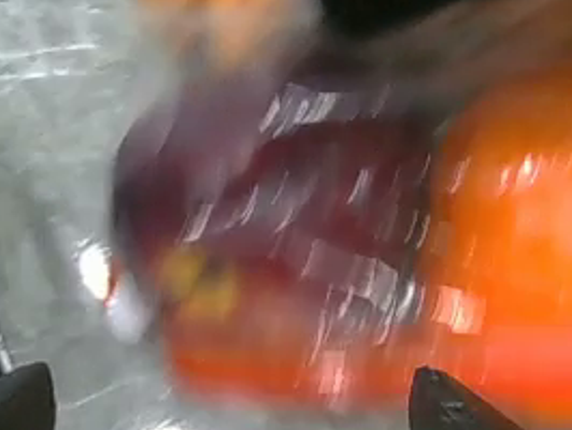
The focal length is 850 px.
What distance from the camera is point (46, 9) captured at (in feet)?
0.970

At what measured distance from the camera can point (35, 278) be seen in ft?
0.867

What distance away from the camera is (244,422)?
0.242 meters

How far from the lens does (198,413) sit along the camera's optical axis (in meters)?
0.244

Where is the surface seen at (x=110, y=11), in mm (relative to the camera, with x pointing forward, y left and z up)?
(292, 60, 69)

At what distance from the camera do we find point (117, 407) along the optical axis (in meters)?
0.248

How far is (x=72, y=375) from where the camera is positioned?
0.829 ft

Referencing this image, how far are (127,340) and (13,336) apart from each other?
0.037 metres

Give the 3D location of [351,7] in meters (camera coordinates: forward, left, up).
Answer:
(0.206, -0.015, 0.049)

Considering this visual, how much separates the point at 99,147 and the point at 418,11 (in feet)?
0.402

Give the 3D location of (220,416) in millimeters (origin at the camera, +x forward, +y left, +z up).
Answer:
(243, 19, -59)

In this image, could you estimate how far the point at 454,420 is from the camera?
118 mm

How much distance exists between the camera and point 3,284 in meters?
0.265

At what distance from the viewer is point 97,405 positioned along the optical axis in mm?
249
